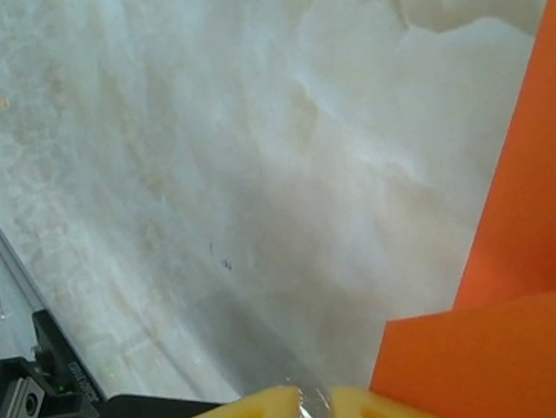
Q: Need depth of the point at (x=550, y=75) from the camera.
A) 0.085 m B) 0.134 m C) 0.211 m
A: A
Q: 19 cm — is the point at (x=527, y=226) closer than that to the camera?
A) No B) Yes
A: B
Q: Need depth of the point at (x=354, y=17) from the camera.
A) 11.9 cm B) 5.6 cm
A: A
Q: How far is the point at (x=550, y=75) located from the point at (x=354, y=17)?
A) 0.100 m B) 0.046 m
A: B
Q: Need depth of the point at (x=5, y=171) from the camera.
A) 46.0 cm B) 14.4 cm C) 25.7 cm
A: A
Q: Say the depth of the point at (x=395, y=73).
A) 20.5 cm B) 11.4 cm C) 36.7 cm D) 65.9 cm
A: B
